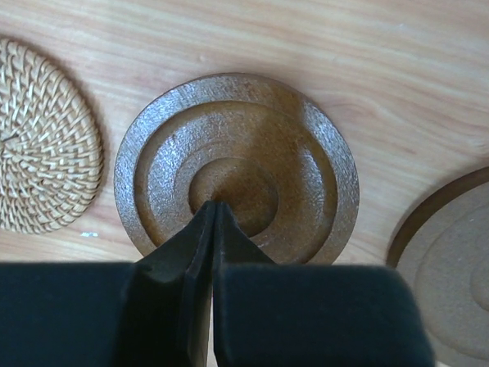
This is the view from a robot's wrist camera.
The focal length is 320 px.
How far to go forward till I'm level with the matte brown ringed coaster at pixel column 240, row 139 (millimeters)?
~14 millimeters
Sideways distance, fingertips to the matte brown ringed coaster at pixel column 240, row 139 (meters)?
right 0.011 meters
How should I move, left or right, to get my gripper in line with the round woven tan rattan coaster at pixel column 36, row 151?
left
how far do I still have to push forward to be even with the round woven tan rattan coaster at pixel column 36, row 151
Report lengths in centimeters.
~2.3 centimeters
